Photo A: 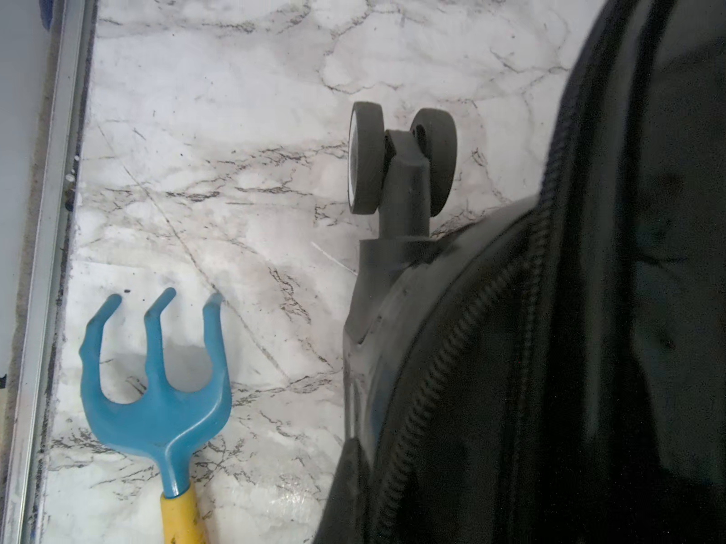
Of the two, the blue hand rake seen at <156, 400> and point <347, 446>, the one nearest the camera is point <347, 446>.
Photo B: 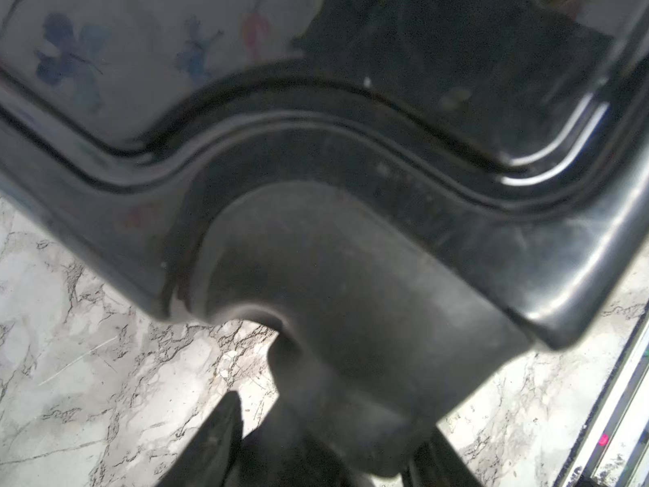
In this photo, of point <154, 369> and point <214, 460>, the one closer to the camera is point <214, 460>.
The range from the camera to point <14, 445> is 24.7 cm.
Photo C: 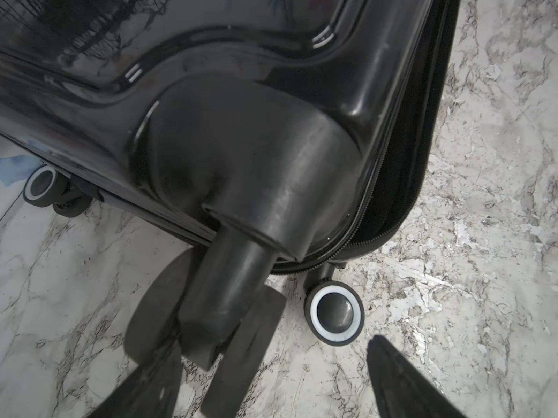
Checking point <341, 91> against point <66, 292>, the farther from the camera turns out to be point <66, 292>.
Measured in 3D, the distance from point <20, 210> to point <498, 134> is 66.9 cm.
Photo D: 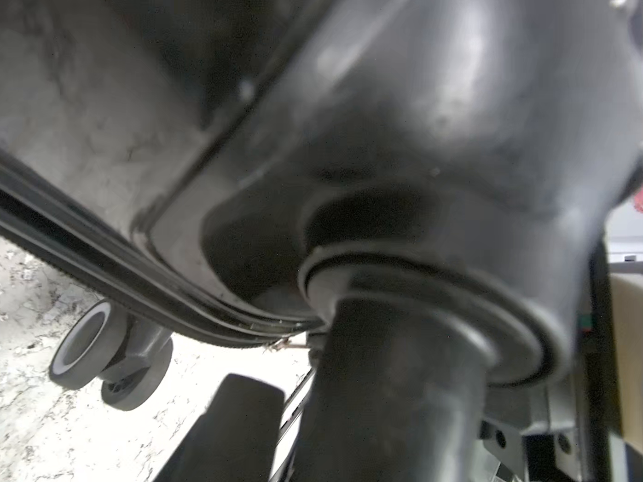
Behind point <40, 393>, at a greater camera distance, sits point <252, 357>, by 11.1 cm.
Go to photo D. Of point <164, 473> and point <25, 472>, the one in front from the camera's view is point <164, 473>.
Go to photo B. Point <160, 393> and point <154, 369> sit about 2.2 cm from each other.
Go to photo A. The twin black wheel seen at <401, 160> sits 13.9 cm from the camera.
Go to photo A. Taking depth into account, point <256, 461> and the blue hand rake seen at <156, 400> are 7.3 cm apart.
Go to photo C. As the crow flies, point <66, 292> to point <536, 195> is 58.8 cm.
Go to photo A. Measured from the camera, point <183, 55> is 18.8 cm away.
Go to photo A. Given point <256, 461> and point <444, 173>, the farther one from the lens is point <256, 461>.
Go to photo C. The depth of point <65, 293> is 28.1 cm.
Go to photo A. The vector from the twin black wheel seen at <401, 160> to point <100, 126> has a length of 17.9 cm.
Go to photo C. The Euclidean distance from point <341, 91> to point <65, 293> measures 38.1 cm.
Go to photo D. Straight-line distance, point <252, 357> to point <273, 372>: 3.3 cm.
